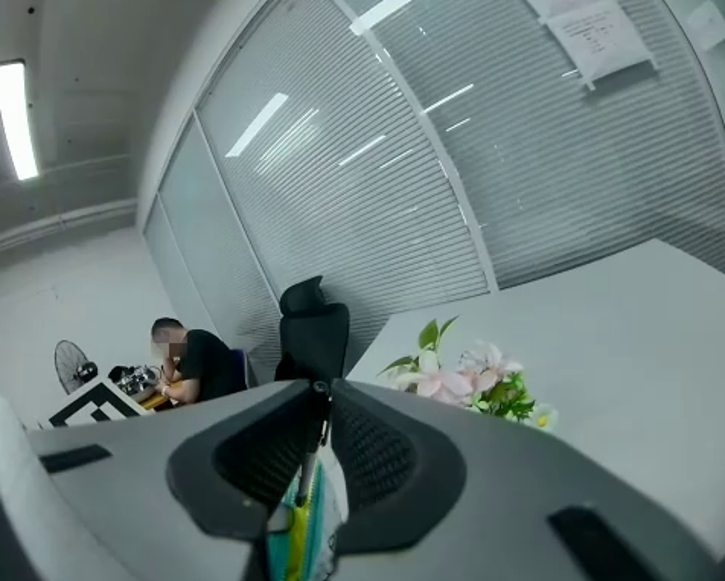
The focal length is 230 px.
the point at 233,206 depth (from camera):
46 in
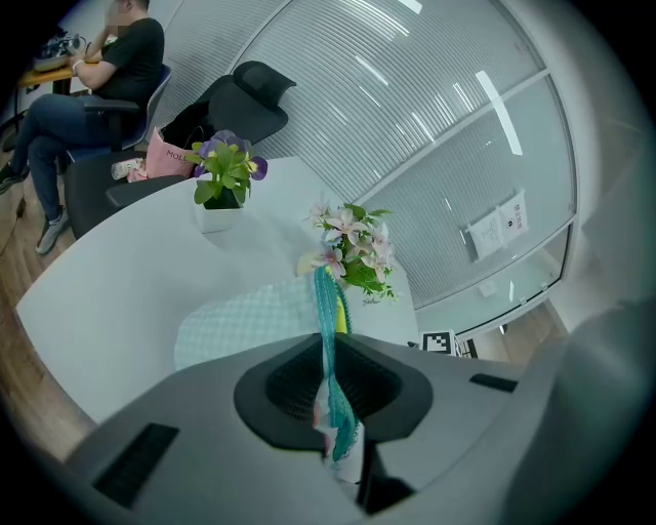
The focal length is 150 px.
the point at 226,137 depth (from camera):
6 in
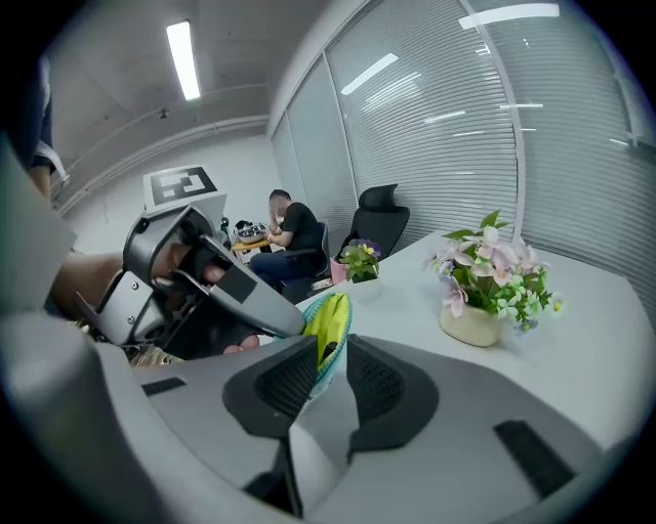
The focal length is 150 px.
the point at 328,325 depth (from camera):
5 in
